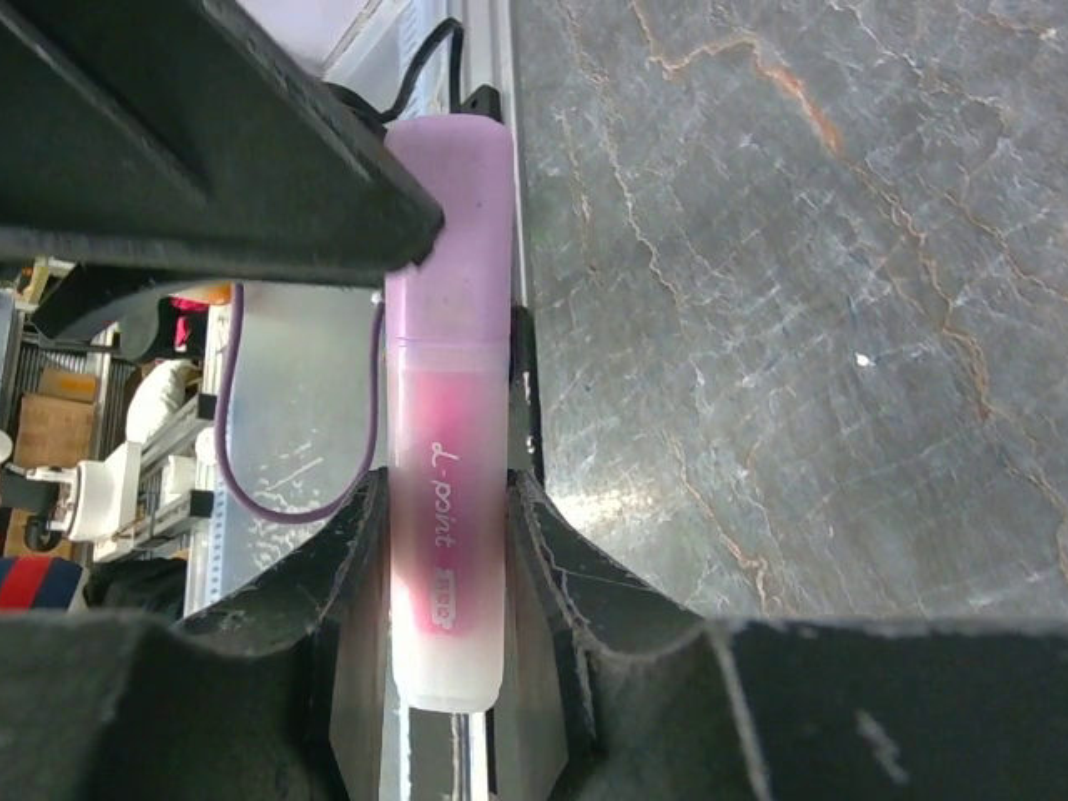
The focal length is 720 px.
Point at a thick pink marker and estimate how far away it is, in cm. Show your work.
Position in the image: (449, 296)
Opposite edges: (450, 115), (450, 711)
Apparent size = 711 - 115 = 596 px
Real size: about 11.6 cm
Depth = focal length * real size / apparent size = 720 * 11.6 / 596 = 14.0 cm
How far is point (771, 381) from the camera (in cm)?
26.9
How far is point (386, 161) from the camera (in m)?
0.11
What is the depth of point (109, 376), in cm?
354.2
